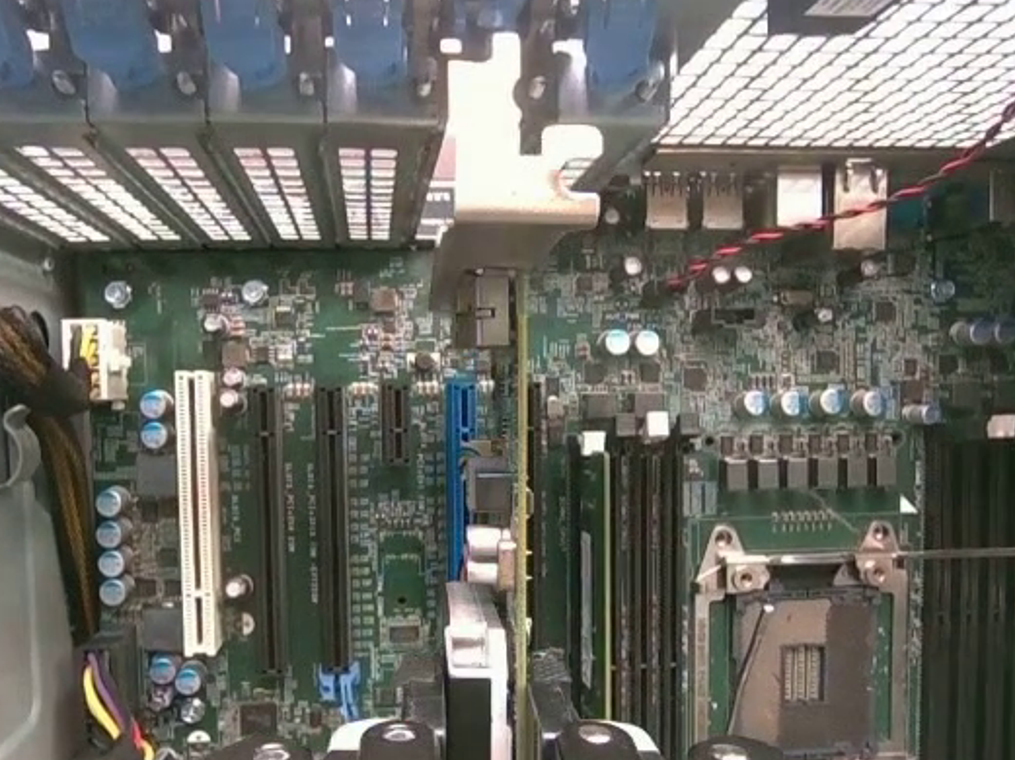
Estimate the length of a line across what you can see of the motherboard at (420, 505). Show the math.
Real size ≈ 27.0 cm
Edges: (99, 502), (921, 512)
Size in the image = √((921 - 99)² + (512 - 502)²) = 822 px
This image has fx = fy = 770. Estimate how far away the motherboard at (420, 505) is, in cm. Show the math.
Distance = focal length · real size / size in the image = 770 · 27.0 / 822 = 25.3 cm
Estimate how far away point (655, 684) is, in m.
0.252
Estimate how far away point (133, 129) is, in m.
0.135
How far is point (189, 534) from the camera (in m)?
0.229
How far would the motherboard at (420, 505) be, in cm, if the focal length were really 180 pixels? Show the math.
Distance = focal length · real size / size in the image = 180 · 27.0 / 822 = 5.9 cm
